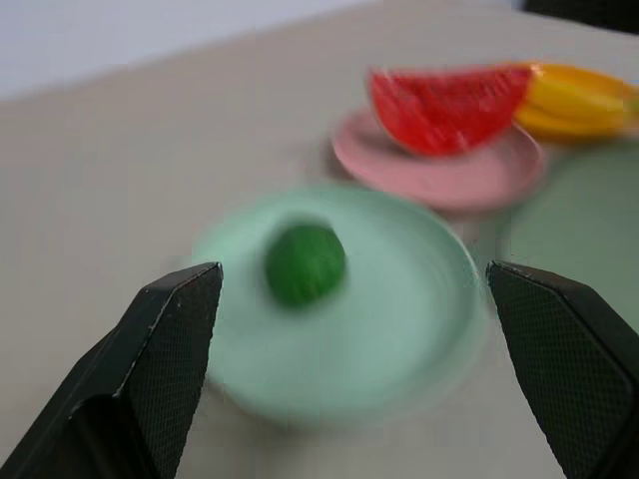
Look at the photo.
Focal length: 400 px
Input: Between the spot at pixel (571, 447) and the spot at pixel (403, 280), how much farther out is the latter? [cm]
Output: 19.1 cm more distance.
Input: Estimate the distance that separates the spot at pixel (310, 465) and the spot at pixel (339, 174). [cm]
Output: It comes to 24.5 cm.
Input: I'm wondering how far the spot at pixel (383, 299) is from the spot at pixel (292, 386). [cm]
Output: The distance is about 8.2 cm.
Input: Depth to the spot at pixel (466, 83), please. [cm]
Output: It's about 35.4 cm away.
Input: Estimate how far from the lens the spot at pixel (310, 465) is. [cm]
Output: Roughly 18.1 cm from the viewpoint.
Input: which one closer to camera, the spot at pixel (339, 174) or the spot at pixel (292, 386)?
Output: The spot at pixel (292, 386).
